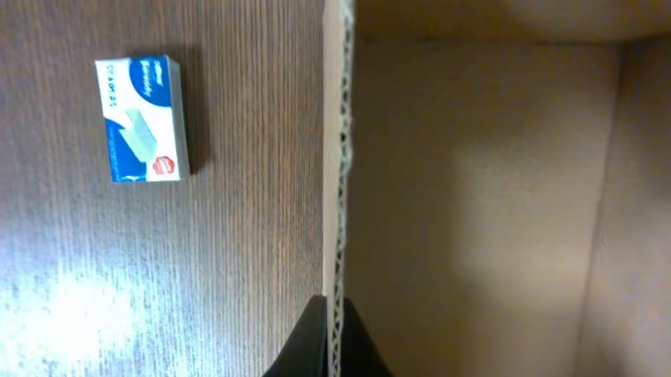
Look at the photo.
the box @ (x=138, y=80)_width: 3.1 cm.
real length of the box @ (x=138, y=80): 5.1 cm.
